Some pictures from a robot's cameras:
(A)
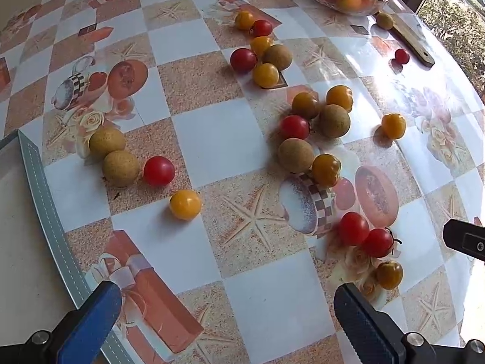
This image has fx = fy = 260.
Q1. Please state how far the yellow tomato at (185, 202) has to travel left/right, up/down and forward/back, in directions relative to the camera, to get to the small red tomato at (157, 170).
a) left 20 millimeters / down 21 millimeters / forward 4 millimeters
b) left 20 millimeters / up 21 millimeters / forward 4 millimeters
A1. b) left 20 millimeters / up 21 millimeters / forward 4 millimeters

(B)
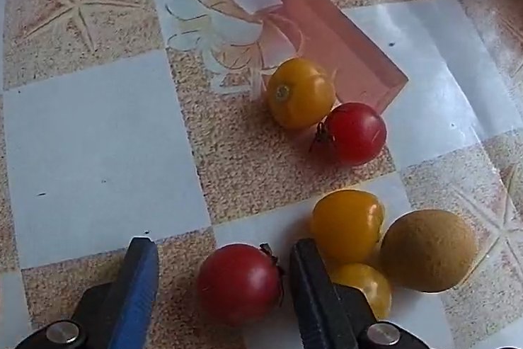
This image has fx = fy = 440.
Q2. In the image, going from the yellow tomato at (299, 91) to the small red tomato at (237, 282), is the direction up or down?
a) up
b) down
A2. b) down

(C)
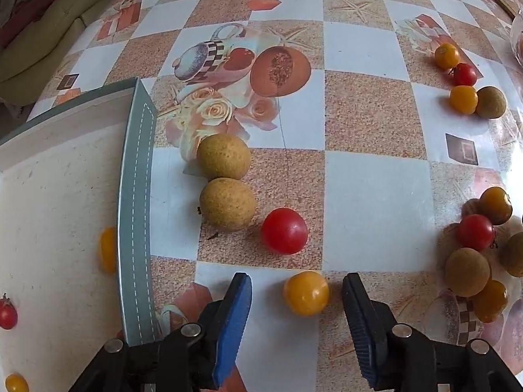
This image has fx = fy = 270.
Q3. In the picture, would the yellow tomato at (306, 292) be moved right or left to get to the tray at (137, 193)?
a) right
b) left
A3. b) left

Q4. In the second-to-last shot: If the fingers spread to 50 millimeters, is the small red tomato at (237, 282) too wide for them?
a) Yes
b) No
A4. b) No

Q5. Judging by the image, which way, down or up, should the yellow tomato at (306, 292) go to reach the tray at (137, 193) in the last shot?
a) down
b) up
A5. b) up

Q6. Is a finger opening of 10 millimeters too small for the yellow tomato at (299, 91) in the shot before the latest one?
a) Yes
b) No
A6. a) Yes

